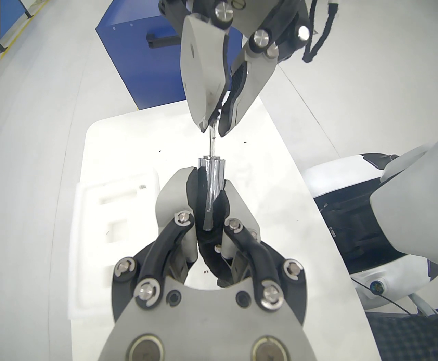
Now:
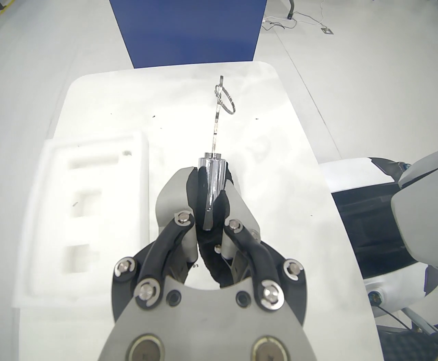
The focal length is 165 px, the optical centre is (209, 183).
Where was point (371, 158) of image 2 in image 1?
[363, 155]
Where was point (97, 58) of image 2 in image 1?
[100, 90]
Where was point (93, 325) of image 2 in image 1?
hidden
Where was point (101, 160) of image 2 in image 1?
[123, 195]
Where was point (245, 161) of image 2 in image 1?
[238, 181]
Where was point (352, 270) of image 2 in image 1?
[337, 263]
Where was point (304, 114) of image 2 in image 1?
[297, 118]
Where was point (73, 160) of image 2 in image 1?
[101, 197]
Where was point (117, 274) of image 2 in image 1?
on the gripper
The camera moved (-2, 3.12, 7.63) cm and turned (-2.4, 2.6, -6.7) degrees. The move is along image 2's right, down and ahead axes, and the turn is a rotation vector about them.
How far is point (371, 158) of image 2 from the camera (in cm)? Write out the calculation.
In image 1: (363, 155)
Lens distortion: too large to triangulate
Estimated depth: about 69.4 cm
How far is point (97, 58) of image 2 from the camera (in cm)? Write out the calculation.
In image 1: (100, 90)
Lens distortion: too large to triangulate
Estimated depth: about 139.7 cm
